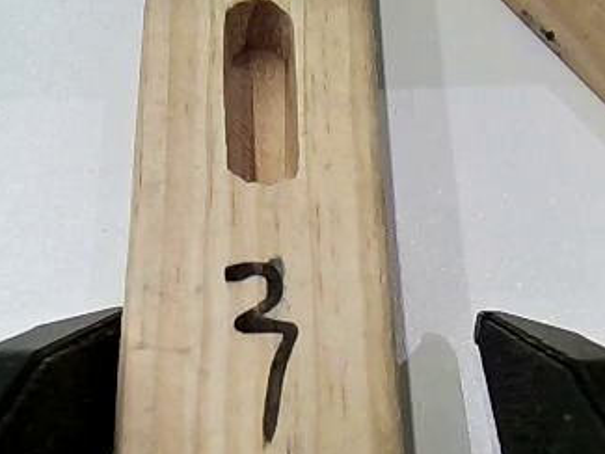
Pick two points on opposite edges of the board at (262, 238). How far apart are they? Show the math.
Actual size: about 3.9 cm
Edge pixels: (131, 238), (388, 238)
Apparent size = 388 - 131 = 257 px
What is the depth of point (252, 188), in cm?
8.7
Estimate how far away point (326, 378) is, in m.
0.078
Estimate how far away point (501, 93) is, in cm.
13.2
